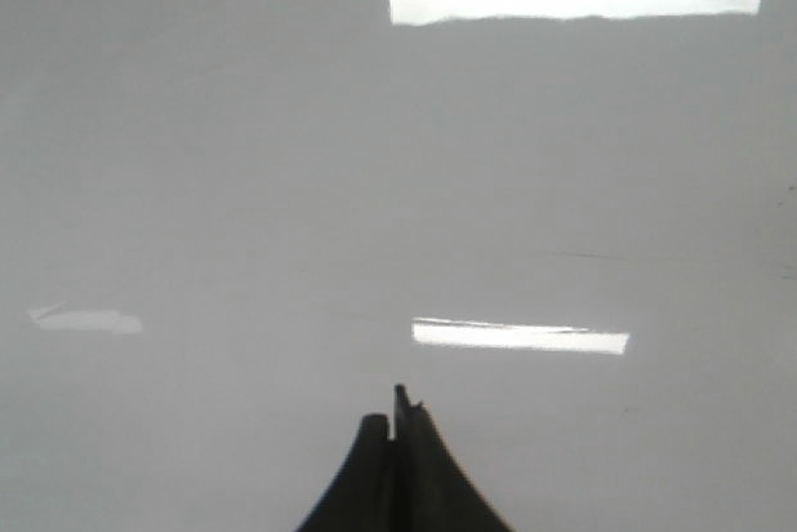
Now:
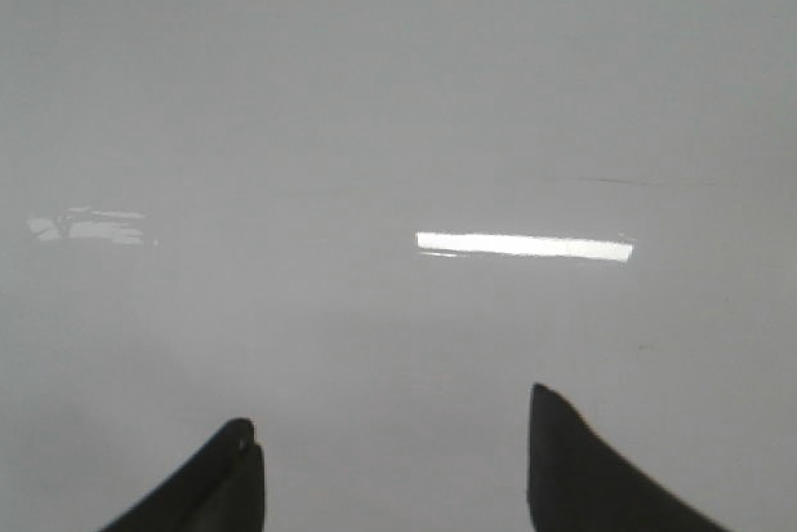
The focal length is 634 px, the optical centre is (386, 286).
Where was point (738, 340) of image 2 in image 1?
[717, 403]
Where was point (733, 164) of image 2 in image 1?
[701, 240]
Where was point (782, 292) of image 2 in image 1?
[755, 357]
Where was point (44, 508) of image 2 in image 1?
out of view
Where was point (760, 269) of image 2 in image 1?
[733, 335]
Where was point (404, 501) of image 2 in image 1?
out of view
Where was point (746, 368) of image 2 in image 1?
[727, 430]
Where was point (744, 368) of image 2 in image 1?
[726, 430]
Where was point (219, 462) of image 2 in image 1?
on the gripper
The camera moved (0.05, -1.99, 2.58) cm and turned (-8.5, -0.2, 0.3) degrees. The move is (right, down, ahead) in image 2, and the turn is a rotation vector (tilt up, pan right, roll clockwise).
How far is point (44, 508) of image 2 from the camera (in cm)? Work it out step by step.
Same point in image 1: out of view, so can't triangulate
Depth: about 43.7 cm
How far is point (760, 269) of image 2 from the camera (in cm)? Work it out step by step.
Same point in image 1: (733, 335)
Lens distortion: small
Without the rotation = (733, 335) rotated by (8.5, 0.2, -0.3) degrees = (736, 239)
Shift in y = 239 - 269 = -30 px
Pixels from centre = 239 - 286 = -47 px
Depth = (focal length * move down - pixels from centre * move ahead) / shift = (634 * (-1.99) - (-47) * 2.58) / (-30) = (-1261.66 - (-121.26)) / (-30) = -1140.4 / (-30) = 38.0 cm
